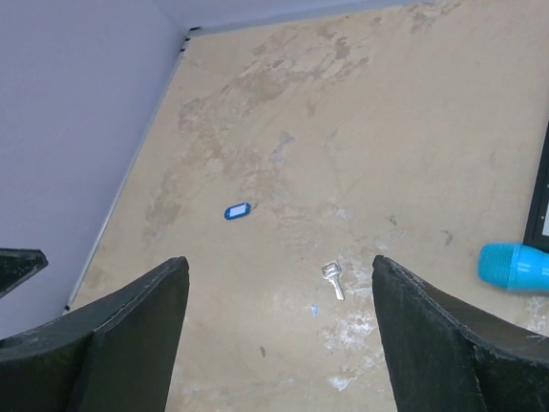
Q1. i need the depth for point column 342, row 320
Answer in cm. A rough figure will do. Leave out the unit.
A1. 50

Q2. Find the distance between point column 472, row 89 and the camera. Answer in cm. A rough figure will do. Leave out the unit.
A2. 53

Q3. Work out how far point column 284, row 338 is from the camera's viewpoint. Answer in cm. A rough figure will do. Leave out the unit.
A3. 53

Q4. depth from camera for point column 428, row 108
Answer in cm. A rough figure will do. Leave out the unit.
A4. 56

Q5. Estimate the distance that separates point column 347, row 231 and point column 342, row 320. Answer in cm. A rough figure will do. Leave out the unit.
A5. 12

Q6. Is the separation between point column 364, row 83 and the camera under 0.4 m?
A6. no

